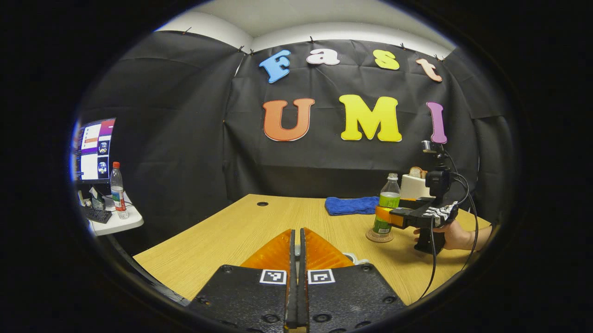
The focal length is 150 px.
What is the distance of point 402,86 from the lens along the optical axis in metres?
0.600

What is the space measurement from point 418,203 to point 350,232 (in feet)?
0.750

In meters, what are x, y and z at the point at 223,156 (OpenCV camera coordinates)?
(-0.495, -0.089, 0.896)

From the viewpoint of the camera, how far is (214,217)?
1.486 ft

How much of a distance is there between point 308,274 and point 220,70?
1.307 m

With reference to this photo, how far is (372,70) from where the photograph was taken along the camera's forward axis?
2.164 feet

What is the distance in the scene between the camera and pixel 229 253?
261 mm

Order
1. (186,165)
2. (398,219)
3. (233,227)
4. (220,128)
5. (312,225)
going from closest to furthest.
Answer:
(398,219) → (233,227) → (312,225) → (186,165) → (220,128)

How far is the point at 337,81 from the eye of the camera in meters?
0.747

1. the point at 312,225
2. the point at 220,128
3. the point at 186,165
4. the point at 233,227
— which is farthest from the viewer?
the point at 220,128

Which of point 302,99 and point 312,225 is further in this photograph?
point 302,99

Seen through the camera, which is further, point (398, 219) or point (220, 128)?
point (220, 128)

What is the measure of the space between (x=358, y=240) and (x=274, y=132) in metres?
0.766

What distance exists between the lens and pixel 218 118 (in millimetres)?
845

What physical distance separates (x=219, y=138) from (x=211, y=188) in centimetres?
37.6

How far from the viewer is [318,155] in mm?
779

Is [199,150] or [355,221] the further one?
[199,150]

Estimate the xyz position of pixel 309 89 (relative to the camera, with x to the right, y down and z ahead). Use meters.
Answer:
(0.080, -0.576, 0.810)

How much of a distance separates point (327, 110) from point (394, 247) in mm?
798

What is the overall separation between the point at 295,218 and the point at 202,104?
92.5 cm

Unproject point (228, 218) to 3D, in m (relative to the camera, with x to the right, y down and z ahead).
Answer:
(-0.247, 0.209, 0.459)

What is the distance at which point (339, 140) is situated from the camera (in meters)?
0.751

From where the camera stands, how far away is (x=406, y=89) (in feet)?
1.936
